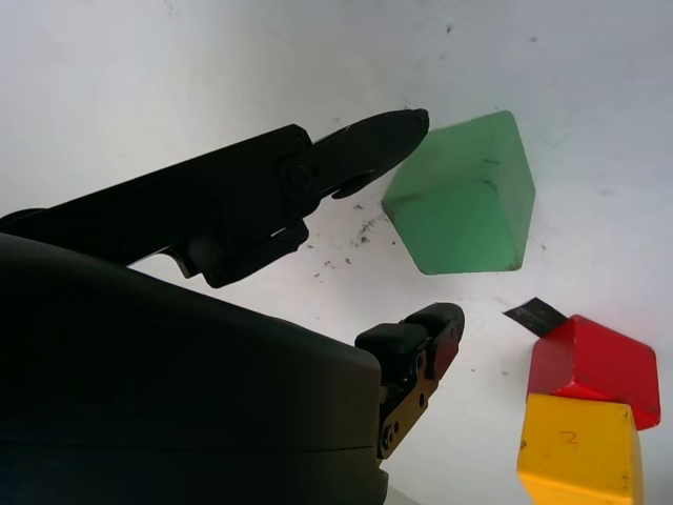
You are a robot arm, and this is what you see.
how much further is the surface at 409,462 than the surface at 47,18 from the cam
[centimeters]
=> Something like 35.5 cm.
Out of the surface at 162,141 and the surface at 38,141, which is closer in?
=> The surface at 162,141 sits closer.
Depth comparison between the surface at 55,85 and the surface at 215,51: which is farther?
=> The surface at 55,85 is the farther one.
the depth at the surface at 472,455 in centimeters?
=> Looks like 48.3 cm.
